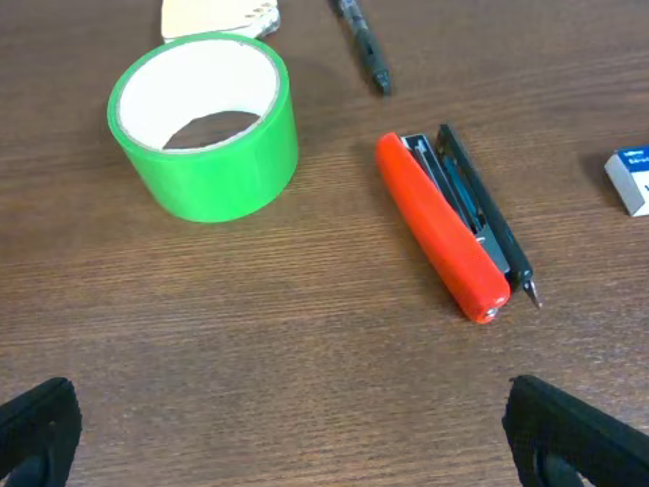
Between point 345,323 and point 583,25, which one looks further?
point 583,25

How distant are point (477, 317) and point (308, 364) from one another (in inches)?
2.92

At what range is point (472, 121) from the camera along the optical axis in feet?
0.841

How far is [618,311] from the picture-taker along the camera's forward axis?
0.197 meters

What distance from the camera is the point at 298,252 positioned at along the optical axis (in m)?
0.218

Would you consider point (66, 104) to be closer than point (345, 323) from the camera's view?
No

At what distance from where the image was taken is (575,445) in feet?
0.250

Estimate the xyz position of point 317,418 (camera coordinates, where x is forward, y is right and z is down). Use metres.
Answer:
(0.180, -0.003, 0.072)

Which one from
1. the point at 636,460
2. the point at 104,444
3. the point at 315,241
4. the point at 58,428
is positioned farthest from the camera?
the point at 315,241

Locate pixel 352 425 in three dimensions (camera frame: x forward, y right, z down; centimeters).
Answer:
(17.8, 1.1, 7.4)

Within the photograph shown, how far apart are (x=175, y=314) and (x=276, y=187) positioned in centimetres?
8.2

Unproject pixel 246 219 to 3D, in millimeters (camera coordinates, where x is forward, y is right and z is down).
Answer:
(229, -41, -12)

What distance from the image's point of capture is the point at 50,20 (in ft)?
1.080

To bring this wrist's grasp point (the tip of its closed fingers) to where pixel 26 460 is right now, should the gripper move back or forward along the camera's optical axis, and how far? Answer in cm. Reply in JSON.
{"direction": "back", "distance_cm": 2.1}

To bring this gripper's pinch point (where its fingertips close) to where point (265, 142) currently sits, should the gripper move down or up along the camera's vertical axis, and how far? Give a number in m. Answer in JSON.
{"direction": "up", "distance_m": 0.080}

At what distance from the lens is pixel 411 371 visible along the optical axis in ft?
0.617

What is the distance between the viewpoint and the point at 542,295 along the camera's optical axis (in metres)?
0.202

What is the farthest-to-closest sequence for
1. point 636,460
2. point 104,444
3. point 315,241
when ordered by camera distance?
1. point 315,241
2. point 104,444
3. point 636,460

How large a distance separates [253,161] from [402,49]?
152 millimetres

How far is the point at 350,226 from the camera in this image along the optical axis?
0.224 metres

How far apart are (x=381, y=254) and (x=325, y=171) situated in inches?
2.35

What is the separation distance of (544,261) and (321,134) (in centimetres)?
13.5

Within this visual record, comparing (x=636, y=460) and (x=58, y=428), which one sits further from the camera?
(x=58, y=428)

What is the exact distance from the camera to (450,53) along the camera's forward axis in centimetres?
28.5

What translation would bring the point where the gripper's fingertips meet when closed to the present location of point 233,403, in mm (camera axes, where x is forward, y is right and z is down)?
(89, -32, 34)

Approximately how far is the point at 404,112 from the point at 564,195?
0.097 metres

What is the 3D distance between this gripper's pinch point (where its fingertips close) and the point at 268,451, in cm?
9.5
